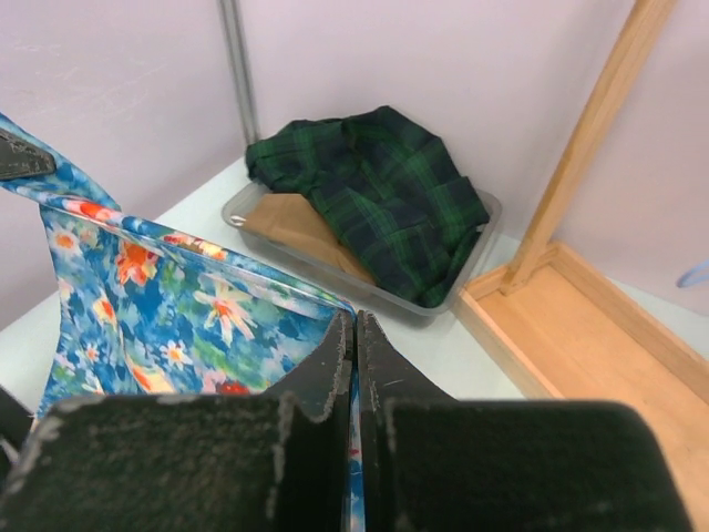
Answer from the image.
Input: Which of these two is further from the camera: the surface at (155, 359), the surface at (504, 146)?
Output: I think the surface at (504, 146).
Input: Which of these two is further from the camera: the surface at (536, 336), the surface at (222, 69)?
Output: I think the surface at (222, 69).
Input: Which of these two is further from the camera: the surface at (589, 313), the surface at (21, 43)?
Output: I think the surface at (589, 313).
